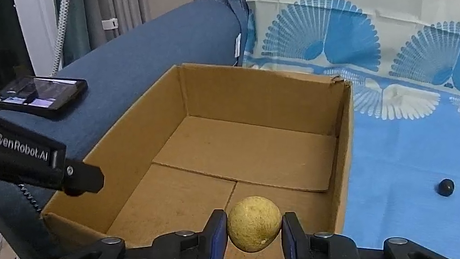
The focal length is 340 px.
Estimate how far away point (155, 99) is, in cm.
47.8
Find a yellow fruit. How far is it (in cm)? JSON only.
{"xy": [255, 224], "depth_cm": 12.5}
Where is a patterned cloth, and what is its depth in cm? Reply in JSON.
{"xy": [416, 190], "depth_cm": 45.7}
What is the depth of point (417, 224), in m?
0.41
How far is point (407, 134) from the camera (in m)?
0.56
